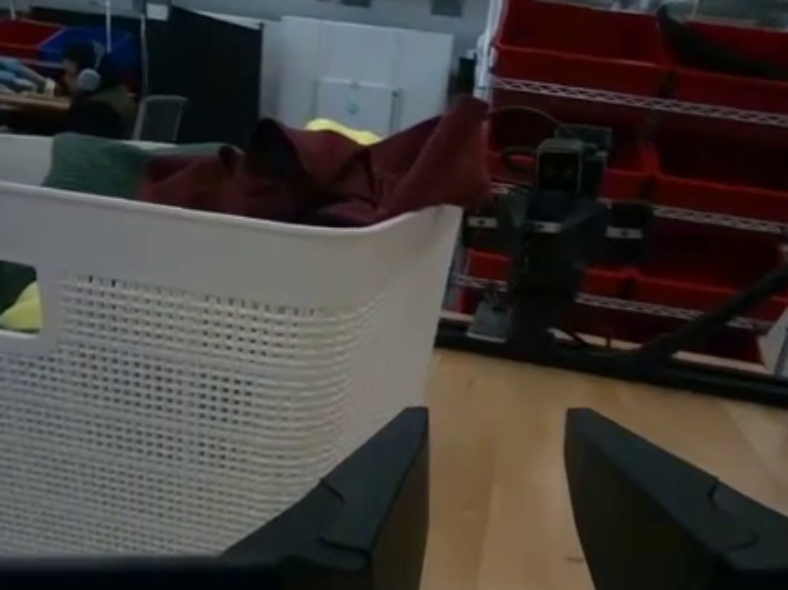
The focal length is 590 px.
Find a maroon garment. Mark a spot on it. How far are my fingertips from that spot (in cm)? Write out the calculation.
Where the fingertips would meet: pixel (503, 436), depth ≈ 11.0 cm
Maroon garment: pixel (308, 179), depth ≈ 27.8 cm
Forward = object depth - fingertip depth = 27.8 - 11.0 = 16.8 cm
Right of the fingertips ≈ -7.6 cm
Down from the fingertips ≈ -9.1 cm
Distance = sqrt(forward^2 + right^2 + down^2) = sqrt(16.8^2 + (-7.6)^2 + (-9.1)^2) = 20.6 cm
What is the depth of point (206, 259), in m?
0.17
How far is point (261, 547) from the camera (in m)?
0.06
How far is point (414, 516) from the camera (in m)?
0.08
